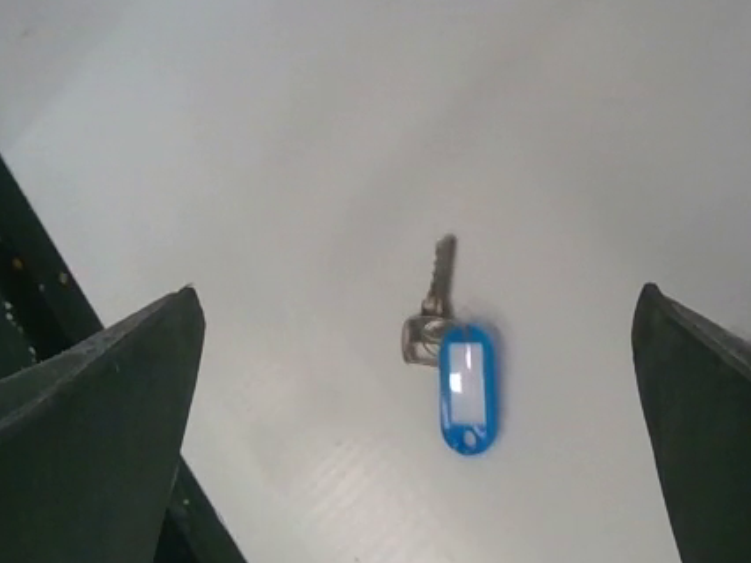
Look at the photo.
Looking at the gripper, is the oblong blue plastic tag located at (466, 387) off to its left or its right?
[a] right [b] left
[a] right
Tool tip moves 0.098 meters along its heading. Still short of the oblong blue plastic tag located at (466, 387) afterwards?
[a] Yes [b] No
[b] No
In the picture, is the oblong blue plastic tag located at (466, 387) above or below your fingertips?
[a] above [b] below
[b] below
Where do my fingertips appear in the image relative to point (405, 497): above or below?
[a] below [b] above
[b] above
